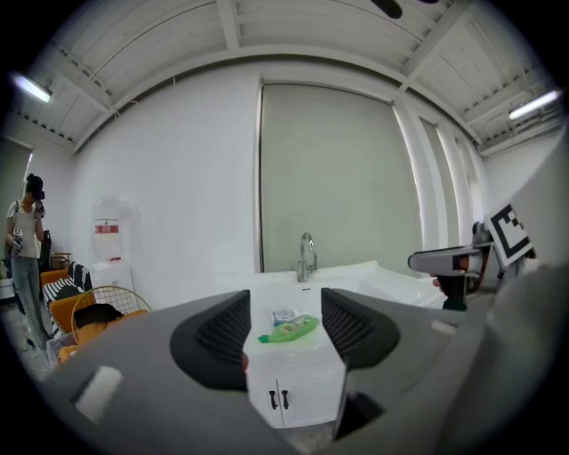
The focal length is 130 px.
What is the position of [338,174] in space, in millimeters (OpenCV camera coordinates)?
(389, -385, 921)

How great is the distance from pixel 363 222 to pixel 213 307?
105.6 cm

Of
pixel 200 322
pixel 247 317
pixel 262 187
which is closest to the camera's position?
pixel 200 322

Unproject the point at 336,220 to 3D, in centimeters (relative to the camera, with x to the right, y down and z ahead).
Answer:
(35.5, -3.8, 90.4)

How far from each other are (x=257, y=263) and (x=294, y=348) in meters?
0.51

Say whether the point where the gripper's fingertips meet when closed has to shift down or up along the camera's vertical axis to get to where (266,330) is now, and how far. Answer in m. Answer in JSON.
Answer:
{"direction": "down", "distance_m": 0.369}

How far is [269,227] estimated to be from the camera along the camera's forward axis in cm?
87.3

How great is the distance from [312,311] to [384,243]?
2.607 ft

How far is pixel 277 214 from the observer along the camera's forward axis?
0.88 metres

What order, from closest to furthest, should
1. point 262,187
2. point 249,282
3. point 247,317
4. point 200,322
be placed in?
point 200,322
point 247,317
point 249,282
point 262,187

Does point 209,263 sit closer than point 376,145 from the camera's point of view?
Yes

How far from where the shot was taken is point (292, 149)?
90.9cm

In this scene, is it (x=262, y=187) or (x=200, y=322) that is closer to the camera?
(x=200, y=322)

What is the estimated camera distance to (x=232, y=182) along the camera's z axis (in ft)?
2.35

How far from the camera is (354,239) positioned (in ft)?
2.97

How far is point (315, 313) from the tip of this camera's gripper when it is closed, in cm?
59.6

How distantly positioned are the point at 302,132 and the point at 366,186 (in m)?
0.65

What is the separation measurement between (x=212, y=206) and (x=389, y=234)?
1.30 metres

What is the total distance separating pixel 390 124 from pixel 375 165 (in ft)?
2.21

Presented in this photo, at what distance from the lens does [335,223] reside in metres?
0.90

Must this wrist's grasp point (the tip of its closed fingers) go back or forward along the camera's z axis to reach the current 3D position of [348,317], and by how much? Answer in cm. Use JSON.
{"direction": "back", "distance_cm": 4.9}

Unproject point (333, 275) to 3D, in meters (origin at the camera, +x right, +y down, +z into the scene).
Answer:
(0.273, 0.285, 0.713)

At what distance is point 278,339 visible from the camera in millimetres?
376

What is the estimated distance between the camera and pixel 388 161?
3.161ft

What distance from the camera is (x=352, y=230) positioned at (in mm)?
908

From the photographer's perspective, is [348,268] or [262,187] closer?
[348,268]

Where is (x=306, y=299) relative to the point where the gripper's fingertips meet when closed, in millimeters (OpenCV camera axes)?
(90, 304, 484)
